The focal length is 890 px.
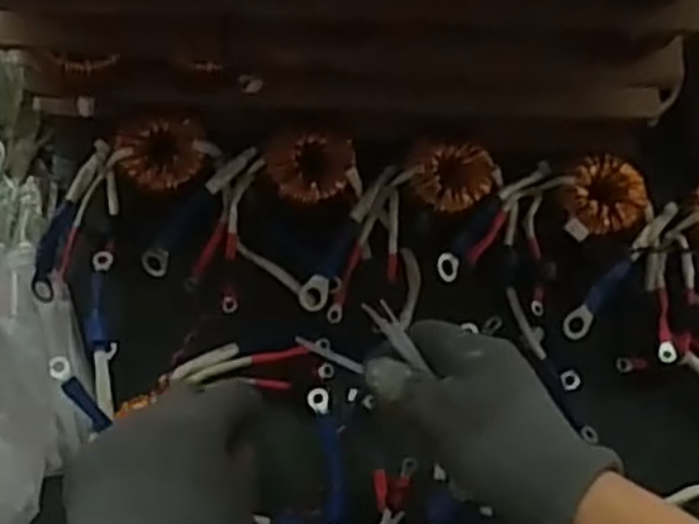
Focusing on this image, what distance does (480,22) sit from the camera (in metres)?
0.51

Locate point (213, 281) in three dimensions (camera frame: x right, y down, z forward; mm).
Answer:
(-83, 12, 538)

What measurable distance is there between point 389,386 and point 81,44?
0.27 m

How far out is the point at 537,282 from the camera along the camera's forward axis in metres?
0.54

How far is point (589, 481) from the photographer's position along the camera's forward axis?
0.37m

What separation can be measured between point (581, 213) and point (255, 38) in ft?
0.74

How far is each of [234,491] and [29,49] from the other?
280mm

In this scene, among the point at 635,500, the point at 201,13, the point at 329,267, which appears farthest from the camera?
the point at 329,267

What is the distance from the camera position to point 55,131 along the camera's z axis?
58.6 centimetres

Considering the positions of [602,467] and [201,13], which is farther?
[201,13]

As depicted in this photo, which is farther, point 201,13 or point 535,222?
point 535,222

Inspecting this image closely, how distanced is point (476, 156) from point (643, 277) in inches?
5.05

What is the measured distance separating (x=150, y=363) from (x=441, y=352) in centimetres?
20.9

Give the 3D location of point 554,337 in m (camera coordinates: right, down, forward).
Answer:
(0.126, 0.046, 0.553)

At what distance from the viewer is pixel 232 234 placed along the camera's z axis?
1.799 feet

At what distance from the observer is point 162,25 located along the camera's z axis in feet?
1.63

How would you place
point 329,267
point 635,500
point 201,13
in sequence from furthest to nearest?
point 329,267 → point 201,13 → point 635,500

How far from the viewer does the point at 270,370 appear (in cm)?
52.9

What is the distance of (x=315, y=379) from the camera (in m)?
0.53

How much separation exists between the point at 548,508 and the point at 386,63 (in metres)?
0.28

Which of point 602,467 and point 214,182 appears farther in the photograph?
point 214,182

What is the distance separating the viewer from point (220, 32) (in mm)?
501

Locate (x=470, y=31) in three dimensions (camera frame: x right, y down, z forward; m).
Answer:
(0.069, -0.132, 0.510)
